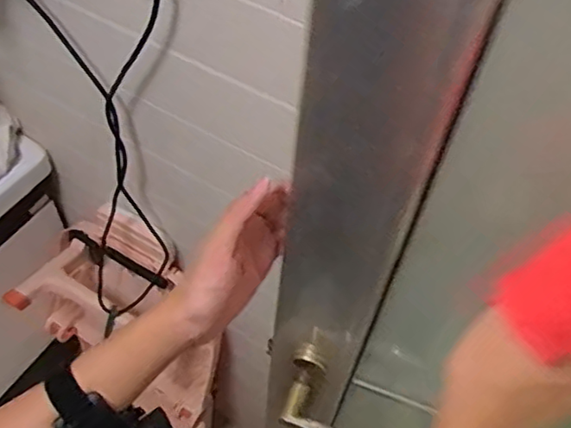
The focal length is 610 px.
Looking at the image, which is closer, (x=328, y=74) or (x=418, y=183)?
(x=328, y=74)

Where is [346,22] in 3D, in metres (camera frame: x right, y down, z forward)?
(0.028, -0.087, 0.275)

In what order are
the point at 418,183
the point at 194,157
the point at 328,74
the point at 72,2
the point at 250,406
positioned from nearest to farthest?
the point at 328,74 < the point at 418,183 < the point at 72,2 < the point at 194,157 < the point at 250,406

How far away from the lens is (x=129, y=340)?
0.405m

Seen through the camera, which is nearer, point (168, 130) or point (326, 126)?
point (326, 126)

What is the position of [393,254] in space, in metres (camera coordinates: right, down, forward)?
(0.071, 0.027, 0.401)

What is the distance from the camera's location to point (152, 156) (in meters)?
0.838

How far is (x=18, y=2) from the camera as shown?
736mm

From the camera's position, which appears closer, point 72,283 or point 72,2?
point 72,2

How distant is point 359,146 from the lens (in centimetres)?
33.6

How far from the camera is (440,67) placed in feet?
0.935

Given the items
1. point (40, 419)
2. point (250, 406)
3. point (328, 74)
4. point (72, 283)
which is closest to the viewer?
point (328, 74)

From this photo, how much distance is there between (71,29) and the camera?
81.9cm

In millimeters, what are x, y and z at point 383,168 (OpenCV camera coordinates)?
(55, -25, 342)

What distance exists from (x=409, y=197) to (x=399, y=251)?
0.059 metres

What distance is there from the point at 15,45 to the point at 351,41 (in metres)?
0.689

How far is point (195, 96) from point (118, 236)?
1.162 ft

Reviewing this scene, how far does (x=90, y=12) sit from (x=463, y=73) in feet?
2.155

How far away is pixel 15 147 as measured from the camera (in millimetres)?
996

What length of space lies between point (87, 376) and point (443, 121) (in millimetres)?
279

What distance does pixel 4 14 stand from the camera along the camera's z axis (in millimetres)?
750

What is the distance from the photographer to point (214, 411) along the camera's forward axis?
145.7 cm

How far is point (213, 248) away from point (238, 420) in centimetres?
118.7
